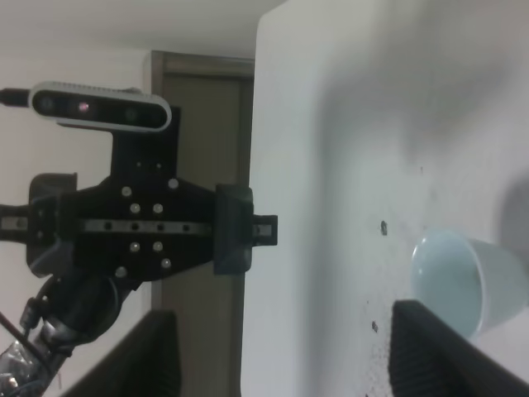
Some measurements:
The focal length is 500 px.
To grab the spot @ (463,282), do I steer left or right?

right

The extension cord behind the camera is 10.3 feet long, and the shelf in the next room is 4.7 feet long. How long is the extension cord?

10.3 feet

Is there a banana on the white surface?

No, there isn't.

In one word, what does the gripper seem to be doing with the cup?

Grasping

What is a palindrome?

A palindrome is a word or phrase that reads the same forwards and backwards.

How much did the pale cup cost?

Can't tell from the photo.

